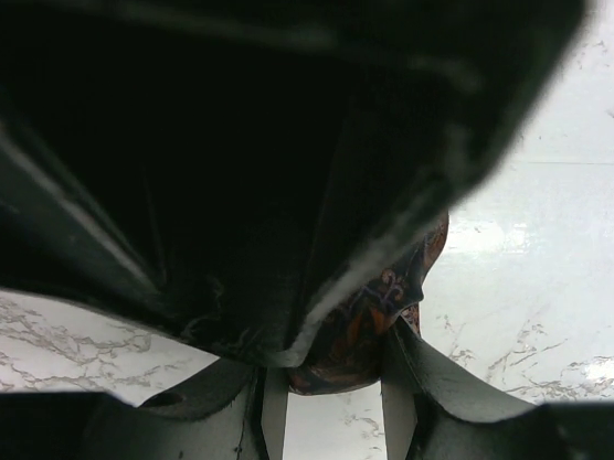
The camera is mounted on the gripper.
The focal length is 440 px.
(1) Am I, at my fingertips, closer than 0.51 in to the fabric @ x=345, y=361? Format: JSON
Solution: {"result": false}
